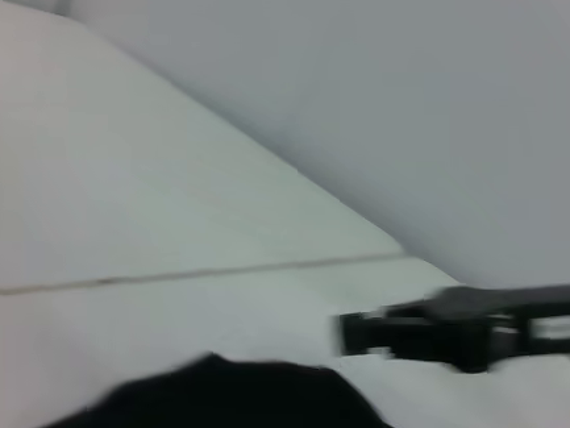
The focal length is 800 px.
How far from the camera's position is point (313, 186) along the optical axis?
2.994ft

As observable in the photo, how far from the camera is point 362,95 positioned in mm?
923

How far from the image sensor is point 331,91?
0.942 m

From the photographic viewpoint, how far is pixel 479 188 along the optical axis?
0.862 m

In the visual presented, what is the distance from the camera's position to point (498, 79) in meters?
0.850

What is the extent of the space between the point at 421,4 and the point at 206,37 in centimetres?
28.2

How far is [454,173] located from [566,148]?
114 mm

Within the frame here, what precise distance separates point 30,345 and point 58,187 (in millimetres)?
201

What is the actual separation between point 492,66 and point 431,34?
7.7 cm

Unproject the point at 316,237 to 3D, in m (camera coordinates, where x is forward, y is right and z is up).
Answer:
(0.749, 0.029, -0.022)

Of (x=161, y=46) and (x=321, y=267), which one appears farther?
(x=161, y=46)

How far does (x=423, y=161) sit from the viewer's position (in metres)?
0.891

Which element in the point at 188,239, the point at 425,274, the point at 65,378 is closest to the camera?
the point at 65,378

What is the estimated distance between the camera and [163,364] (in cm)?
42.2

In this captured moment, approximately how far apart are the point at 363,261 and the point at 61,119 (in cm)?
30.4

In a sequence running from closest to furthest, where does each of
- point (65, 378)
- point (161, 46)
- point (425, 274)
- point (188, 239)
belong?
1. point (65, 378)
2. point (188, 239)
3. point (425, 274)
4. point (161, 46)

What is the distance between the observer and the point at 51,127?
0.663 metres

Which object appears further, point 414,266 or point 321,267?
point 414,266

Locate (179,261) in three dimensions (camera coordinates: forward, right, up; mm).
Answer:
(549, -73, -33)

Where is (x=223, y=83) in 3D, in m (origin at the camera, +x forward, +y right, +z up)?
(1.011, -0.078, 0.165)

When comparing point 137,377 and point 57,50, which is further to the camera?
point 57,50

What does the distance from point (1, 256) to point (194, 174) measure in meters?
0.309

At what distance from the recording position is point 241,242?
0.638 m
